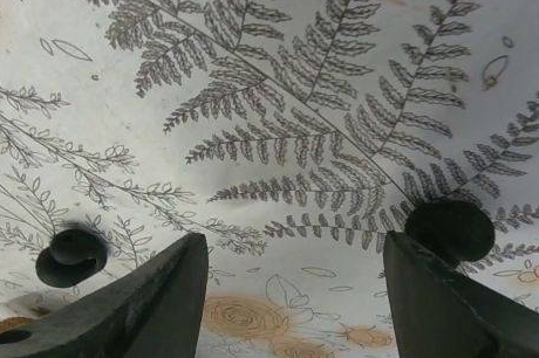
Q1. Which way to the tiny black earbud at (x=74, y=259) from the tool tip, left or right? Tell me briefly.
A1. Pretty sure it's left.

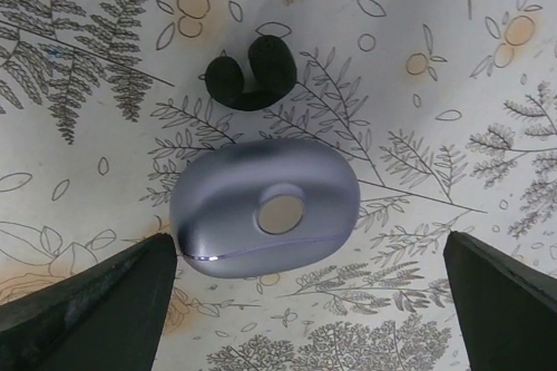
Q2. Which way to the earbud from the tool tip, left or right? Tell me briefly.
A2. Pretty sure it's left.

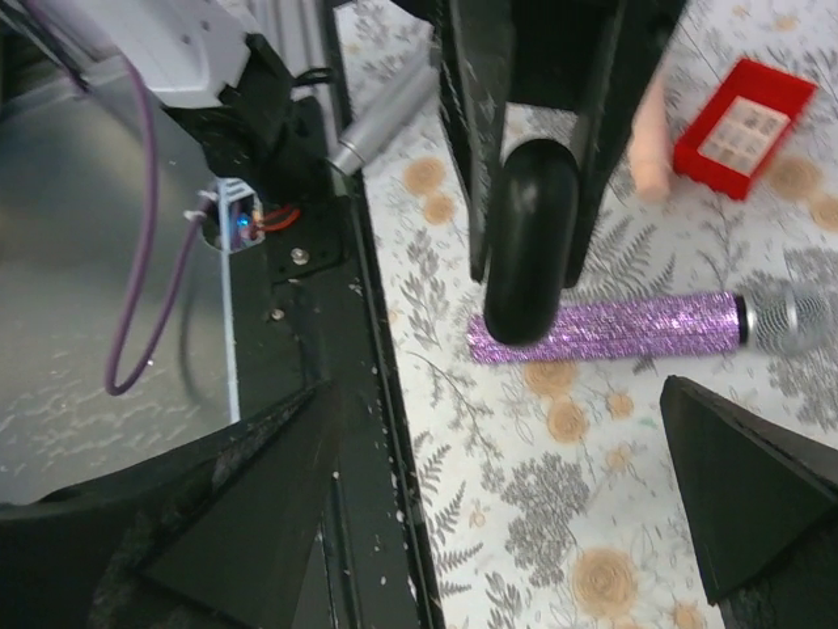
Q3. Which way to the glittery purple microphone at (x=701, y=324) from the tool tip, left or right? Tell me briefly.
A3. Pretty sure it's right.

